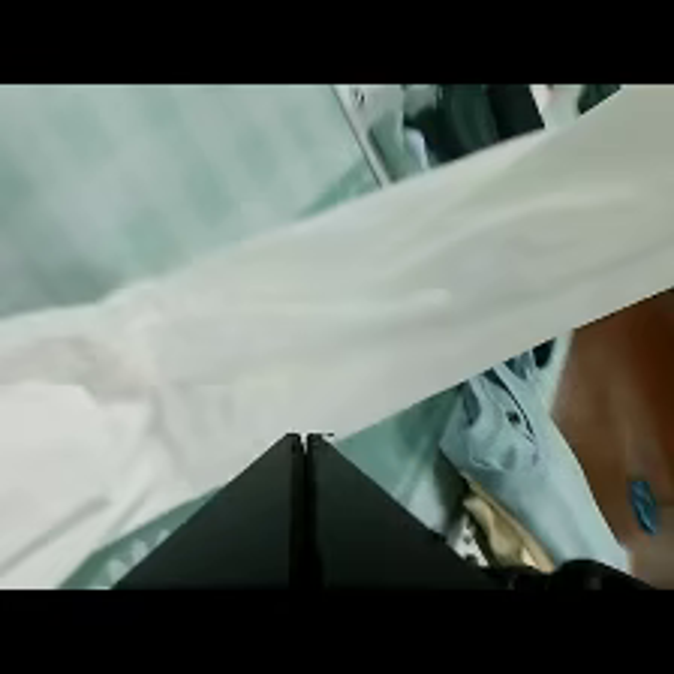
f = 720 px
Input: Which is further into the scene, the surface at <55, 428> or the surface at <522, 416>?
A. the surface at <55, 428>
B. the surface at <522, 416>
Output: B. the surface at <522, 416>
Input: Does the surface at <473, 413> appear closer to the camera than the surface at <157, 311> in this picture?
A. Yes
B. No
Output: B. No
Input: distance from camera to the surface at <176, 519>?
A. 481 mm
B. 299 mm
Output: A. 481 mm
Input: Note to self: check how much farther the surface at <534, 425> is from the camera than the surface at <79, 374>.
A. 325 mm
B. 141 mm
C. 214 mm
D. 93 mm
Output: A. 325 mm
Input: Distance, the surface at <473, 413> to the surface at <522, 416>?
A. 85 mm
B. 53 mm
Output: B. 53 mm
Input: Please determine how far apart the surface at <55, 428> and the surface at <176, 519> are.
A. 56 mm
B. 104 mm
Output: B. 104 mm
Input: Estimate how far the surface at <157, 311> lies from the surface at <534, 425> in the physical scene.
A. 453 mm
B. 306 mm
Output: A. 453 mm
